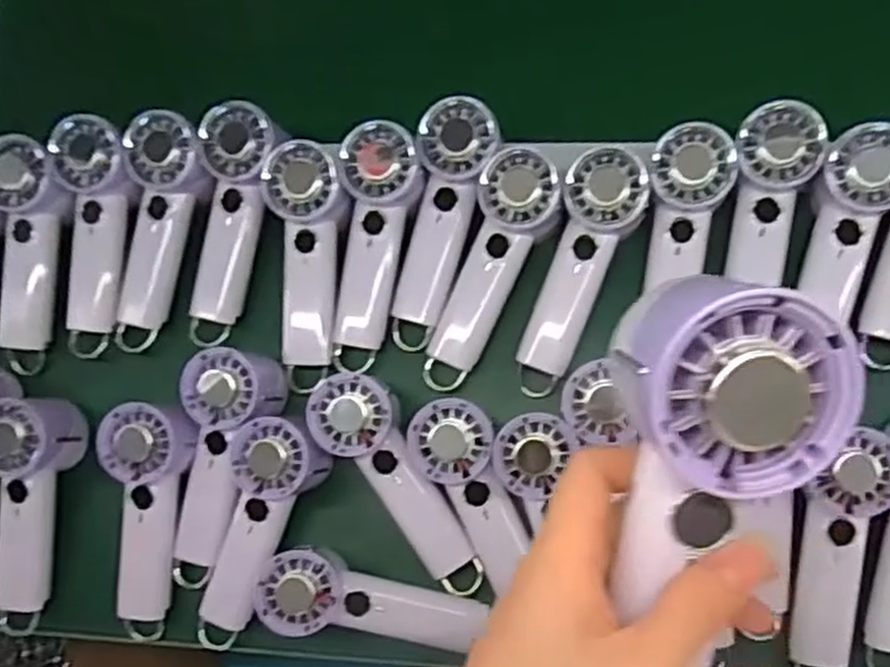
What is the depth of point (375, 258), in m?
0.617
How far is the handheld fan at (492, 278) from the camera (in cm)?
61.8
